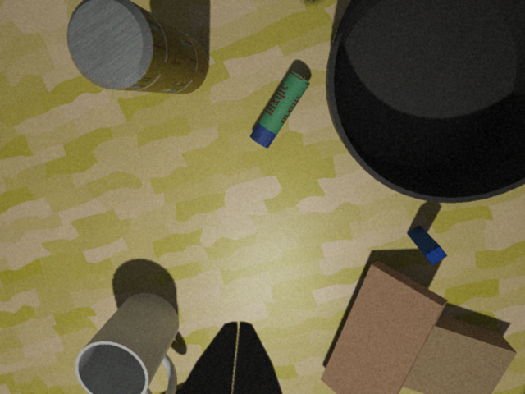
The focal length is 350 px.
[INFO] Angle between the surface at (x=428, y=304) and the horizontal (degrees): 36
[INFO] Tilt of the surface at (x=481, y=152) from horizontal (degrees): 79
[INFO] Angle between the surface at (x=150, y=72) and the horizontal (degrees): 89
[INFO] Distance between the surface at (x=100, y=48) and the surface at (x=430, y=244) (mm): 292
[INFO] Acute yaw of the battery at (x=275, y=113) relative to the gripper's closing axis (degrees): 57
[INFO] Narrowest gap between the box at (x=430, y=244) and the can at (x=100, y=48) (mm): 247
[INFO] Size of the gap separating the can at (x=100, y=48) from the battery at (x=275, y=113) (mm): 64
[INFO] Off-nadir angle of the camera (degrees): 16
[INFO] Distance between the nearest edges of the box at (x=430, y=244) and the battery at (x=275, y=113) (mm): 162
